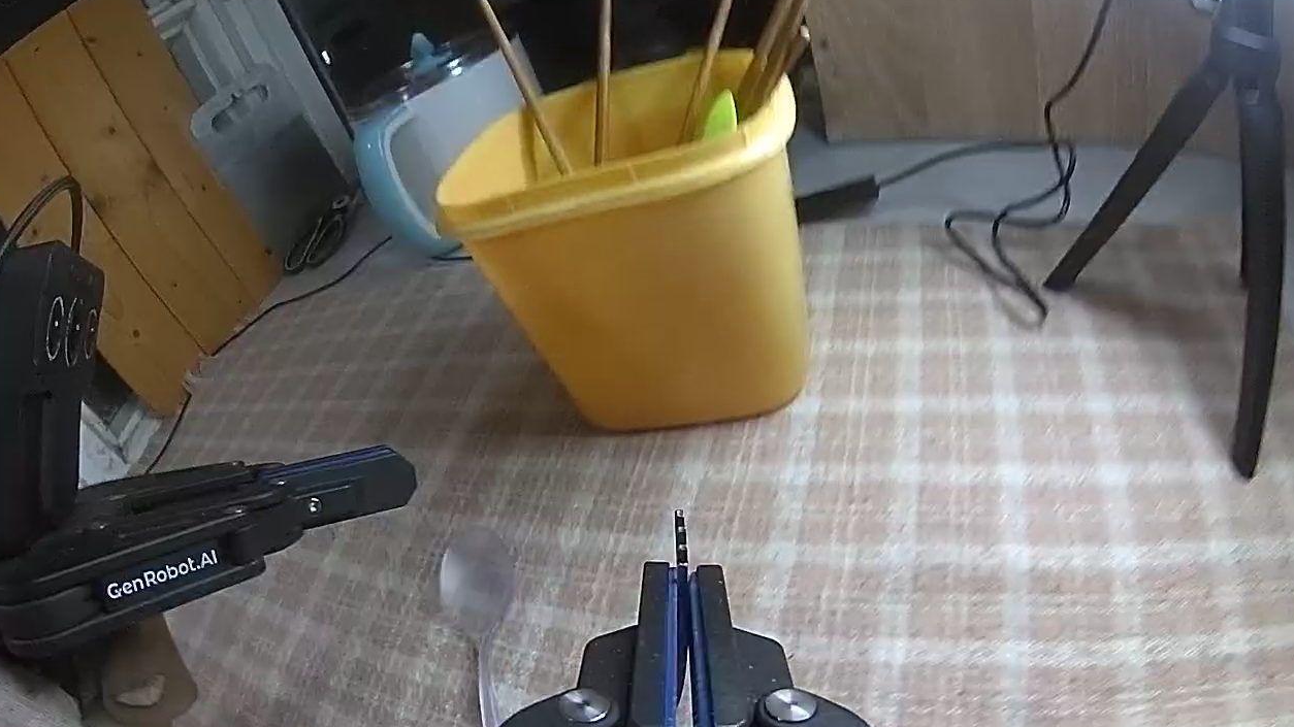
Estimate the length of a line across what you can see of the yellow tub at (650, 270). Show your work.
Physical size ≈ 12.5 cm
Edges: (479, 267), (796, 224)
Size in pixels = √((796 − 479)² + (267 − 224)²) = 320 px
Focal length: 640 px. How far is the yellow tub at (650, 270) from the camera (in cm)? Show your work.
Depth = focal length × physical size ÷ size in pixels = 640 × 12.5 ÷ 320 = 25.0 cm
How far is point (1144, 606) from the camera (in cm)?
18.2
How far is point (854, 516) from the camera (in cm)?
25.1
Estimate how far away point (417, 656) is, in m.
0.262
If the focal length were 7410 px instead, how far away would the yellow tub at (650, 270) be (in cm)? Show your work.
Depth = focal length × physical size ÷ size in pixels = 7410 × 12.5 ÷ 320 = 289.5 cm
